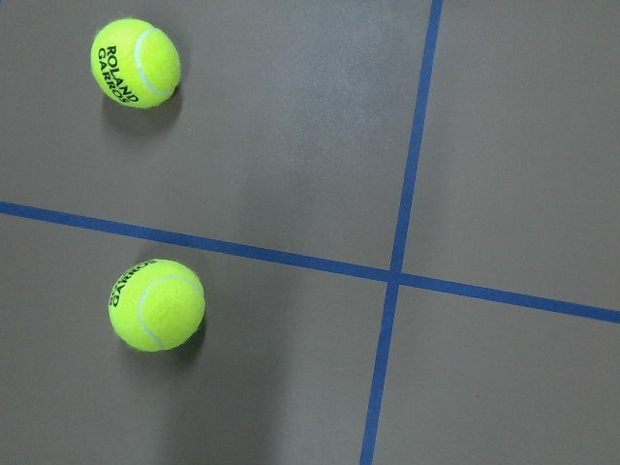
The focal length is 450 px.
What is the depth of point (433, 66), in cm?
40.6
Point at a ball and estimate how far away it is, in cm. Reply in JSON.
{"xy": [134, 57], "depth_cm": 33.7}
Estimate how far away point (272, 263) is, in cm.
38.0
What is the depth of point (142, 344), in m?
0.32
